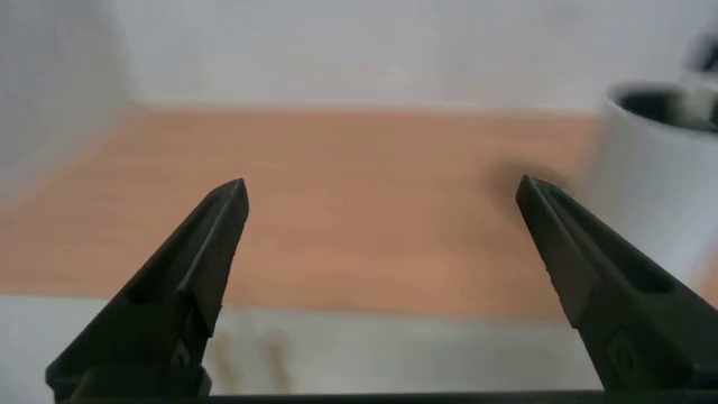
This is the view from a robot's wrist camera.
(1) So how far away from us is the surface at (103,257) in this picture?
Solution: About 43.6 cm from the camera.
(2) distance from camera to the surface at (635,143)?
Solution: About 33.6 cm.
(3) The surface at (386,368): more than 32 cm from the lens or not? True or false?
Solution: true
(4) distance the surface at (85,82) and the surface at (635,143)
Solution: Close to 98.5 cm.
